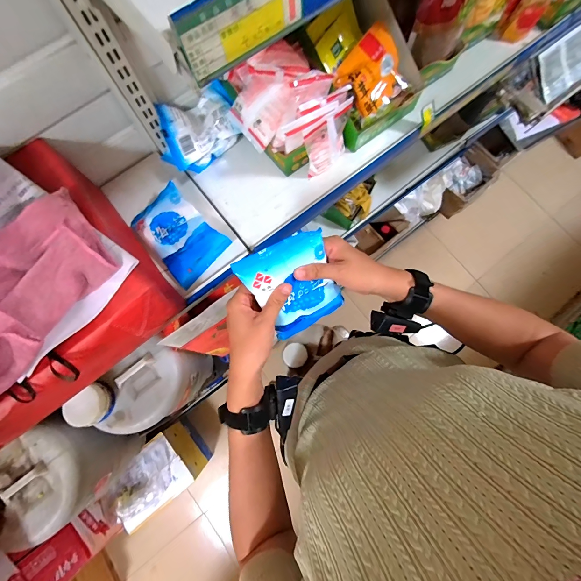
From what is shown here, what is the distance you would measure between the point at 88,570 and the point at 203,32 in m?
1.849

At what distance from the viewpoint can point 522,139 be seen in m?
1.272

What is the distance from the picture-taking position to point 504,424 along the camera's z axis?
0.229 m

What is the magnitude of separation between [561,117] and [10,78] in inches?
74.71

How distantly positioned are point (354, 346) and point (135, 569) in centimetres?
157.1

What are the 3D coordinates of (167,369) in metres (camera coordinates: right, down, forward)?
(-0.315, 0.202, 0.751)

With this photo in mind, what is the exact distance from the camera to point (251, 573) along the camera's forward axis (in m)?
0.312

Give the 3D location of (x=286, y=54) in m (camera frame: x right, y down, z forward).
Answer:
(-0.006, -0.378, 0.468)

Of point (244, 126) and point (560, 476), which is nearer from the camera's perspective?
point (560, 476)

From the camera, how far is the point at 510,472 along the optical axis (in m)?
0.203

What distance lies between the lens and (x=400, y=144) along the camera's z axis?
594 mm

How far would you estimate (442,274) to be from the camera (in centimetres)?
166.1

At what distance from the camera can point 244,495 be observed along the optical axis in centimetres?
37.0

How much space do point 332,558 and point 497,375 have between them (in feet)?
0.675

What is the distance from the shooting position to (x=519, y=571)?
161 mm

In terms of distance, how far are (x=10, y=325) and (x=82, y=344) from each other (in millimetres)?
73

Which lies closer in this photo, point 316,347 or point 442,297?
point 442,297

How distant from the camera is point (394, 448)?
259mm

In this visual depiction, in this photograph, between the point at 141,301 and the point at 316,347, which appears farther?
the point at 316,347

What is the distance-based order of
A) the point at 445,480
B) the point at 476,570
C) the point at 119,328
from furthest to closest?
the point at 119,328
the point at 445,480
the point at 476,570

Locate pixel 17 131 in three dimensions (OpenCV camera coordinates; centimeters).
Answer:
(-41.4, -24.0, 44.1)

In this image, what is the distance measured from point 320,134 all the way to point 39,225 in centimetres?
43.1

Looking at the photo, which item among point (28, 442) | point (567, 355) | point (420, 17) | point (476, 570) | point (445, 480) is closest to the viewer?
point (476, 570)
